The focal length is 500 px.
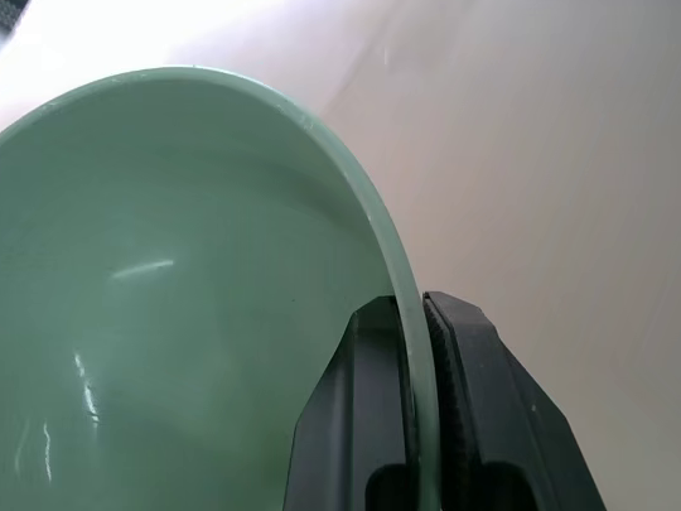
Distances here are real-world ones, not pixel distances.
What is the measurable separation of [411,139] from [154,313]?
97 mm

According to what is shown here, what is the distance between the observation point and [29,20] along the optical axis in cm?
58.3

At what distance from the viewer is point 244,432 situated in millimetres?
121

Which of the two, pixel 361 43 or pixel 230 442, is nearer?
pixel 230 442

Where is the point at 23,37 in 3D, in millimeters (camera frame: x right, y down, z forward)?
(-360, -249, 585)

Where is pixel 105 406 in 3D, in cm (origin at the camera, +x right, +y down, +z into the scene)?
(-6.2, 4.0, 13.3)

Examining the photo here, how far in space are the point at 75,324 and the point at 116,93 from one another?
65 mm

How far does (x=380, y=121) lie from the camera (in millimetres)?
179

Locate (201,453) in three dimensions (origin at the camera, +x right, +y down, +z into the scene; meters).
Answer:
(-0.035, 0.050, 0.124)

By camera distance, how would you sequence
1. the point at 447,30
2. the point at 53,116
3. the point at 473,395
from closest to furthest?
the point at 473,395, the point at 53,116, the point at 447,30

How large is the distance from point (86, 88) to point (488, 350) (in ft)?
0.310

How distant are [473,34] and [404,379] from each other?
0.143m

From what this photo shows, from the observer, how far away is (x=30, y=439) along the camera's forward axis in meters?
0.131

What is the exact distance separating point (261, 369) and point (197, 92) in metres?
0.064

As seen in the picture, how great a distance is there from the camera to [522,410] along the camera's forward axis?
6.1 cm

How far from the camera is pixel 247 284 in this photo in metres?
0.124

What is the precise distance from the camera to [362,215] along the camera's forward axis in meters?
0.082

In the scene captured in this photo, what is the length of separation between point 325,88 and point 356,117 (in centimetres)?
2.6

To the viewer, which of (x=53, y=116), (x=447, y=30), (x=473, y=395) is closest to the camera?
(x=473, y=395)

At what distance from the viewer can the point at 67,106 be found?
10.8 centimetres

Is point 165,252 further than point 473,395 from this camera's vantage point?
Yes

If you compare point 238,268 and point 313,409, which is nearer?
point 313,409

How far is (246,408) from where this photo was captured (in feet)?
0.397
